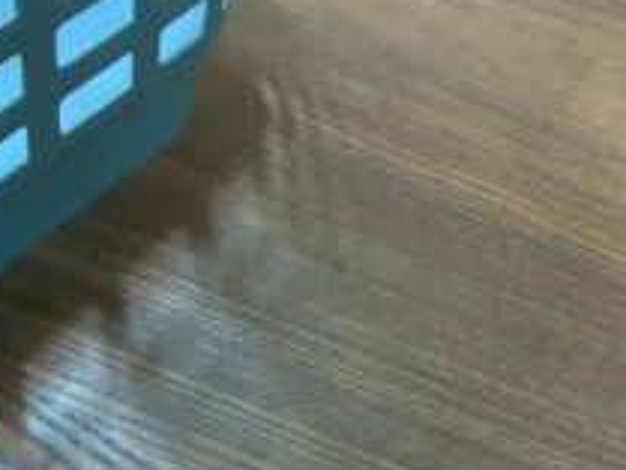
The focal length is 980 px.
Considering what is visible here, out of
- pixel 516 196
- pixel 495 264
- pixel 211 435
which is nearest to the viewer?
pixel 211 435

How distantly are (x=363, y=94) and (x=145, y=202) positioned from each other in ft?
0.289

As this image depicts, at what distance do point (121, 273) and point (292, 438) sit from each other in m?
0.072

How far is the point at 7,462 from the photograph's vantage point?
246 millimetres

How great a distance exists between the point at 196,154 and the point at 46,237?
54 millimetres

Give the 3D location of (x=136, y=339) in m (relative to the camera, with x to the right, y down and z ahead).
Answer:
(-0.047, 0.028, 0.270)

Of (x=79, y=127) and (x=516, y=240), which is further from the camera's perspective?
(x=516, y=240)

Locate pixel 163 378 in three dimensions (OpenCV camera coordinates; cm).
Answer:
(-3.8, 3.8, 26.3)

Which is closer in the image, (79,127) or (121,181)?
(79,127)

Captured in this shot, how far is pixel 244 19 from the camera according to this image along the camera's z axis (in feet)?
1.206

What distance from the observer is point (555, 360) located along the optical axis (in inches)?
10.66

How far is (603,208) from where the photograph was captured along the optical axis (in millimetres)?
312

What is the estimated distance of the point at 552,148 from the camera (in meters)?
0.331

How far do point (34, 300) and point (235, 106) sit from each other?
0.098 metres

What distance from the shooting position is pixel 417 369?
0.267m

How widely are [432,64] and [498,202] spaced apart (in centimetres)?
7.1

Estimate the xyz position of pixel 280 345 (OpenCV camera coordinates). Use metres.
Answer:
(-0.008, 0.030, 0.271)

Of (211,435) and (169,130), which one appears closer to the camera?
(211,435)

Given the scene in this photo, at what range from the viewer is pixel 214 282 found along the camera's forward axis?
0.285m

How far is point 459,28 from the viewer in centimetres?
37.2

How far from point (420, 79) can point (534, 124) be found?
0.044m

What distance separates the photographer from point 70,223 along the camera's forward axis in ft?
0.975

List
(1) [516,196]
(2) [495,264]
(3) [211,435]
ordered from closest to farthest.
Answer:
(3) [211,435] < (2) [495,264] < (1) [516,196]
